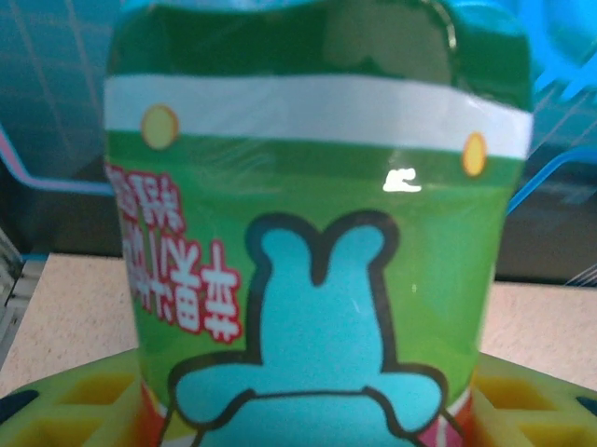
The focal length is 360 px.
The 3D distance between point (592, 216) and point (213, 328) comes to 62.0 cm.
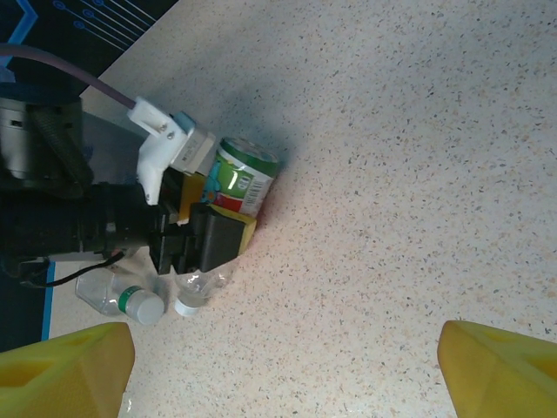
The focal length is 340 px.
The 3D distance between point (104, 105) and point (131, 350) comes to 72.2 cm.
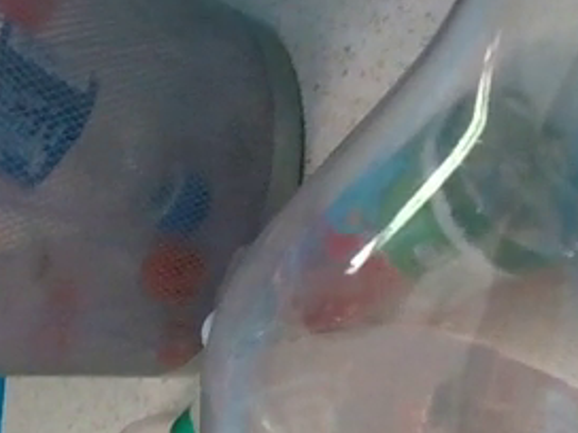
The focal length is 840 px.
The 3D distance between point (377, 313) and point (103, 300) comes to 32.3 cm.
